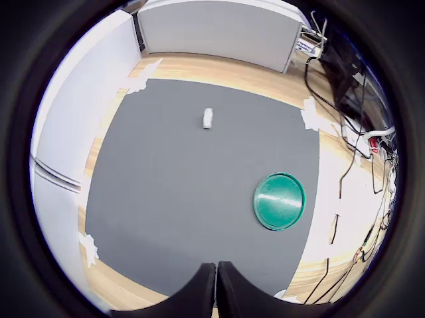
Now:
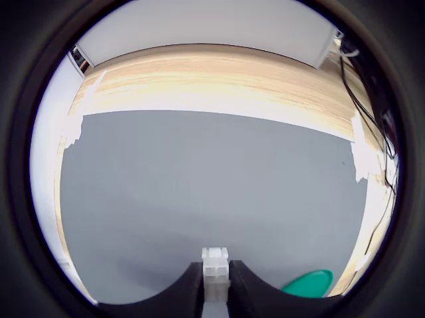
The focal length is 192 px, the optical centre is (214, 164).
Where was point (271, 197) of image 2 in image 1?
[249, 121]
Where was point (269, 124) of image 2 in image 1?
[250, 94]
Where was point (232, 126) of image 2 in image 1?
[233, 93]
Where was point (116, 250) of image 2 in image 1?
[159, 144]
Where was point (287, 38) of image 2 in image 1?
[267, 56]
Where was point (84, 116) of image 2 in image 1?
[148, 79]
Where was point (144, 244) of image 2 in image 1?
[181, 138]
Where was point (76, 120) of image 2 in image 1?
[138, 80]
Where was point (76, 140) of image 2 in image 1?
[140, 90]
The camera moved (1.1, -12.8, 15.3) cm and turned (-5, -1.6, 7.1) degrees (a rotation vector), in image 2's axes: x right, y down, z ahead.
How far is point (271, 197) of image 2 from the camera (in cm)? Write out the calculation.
Match in image 1: (249, 121)
Lens distortion: too large to triangulate
Depth by eye ≈ 13.7 cm
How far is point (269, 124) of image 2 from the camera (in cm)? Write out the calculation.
Match in image 1: (250, 94)
Lens distortion: too large to triangulate
Depth by eye ≈ 14.9 cm
